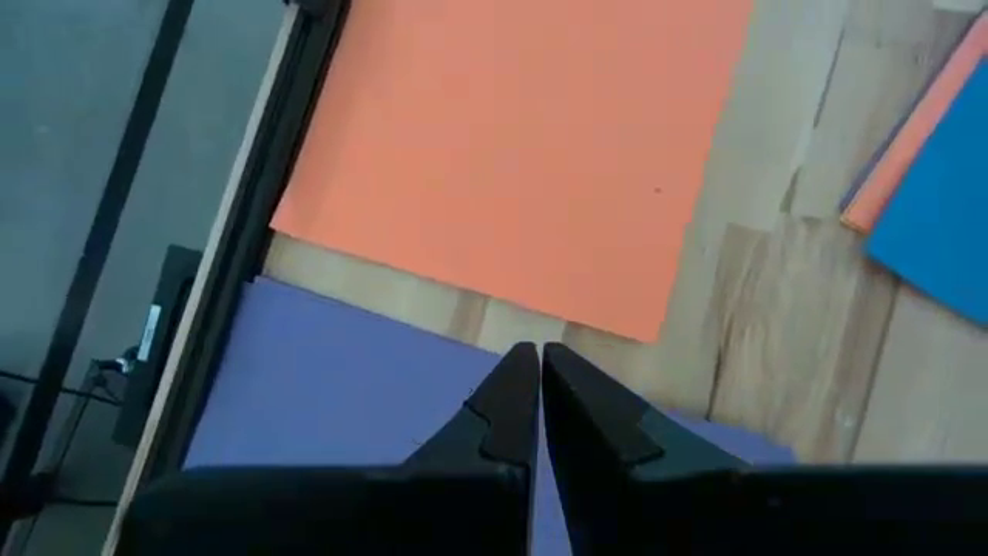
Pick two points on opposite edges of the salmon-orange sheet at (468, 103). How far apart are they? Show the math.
True span ≈ 23.0 cm
Opposite edges: (332, 63), (702, 173)
Span in the image = sqrt((702 - 332)^2 + (173 - 63)^2) = 386 px
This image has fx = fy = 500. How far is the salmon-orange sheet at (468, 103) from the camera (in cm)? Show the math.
Depth = focal length * true span / span in the image = 500 * 23.0 / 386 = 29.8 cm
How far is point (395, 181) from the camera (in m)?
0.295
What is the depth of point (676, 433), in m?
0.066
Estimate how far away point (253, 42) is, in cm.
113.0
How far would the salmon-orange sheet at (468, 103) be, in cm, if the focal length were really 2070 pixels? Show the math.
Depth = focal length * true span / span in the image = 2070 * 23.0 / 386 = 123.3 cm
